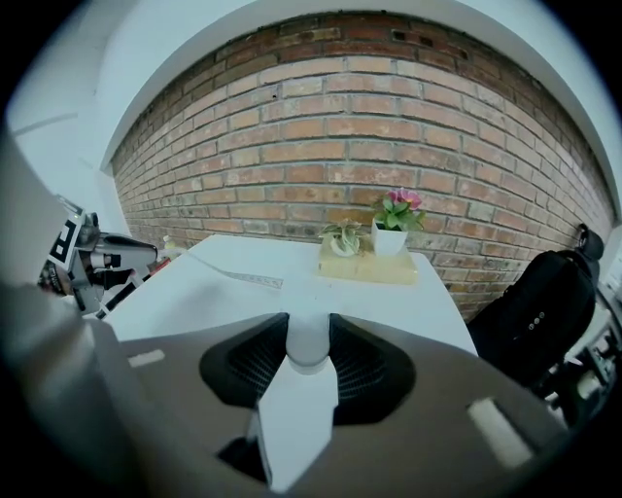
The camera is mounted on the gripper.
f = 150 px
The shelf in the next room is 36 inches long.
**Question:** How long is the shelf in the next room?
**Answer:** The shelf in the next room is 36 inches long.

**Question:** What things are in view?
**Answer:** Two potted plants, a white table, a brick wall, a black backpack and a gripper

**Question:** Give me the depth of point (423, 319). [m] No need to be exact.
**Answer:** 0.21 m.

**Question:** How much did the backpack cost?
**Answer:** Can't tell from the photo

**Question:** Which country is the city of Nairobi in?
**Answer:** Nairobi is in Kenya.

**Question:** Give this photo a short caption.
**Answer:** Potted plants on a white table by a brick wall

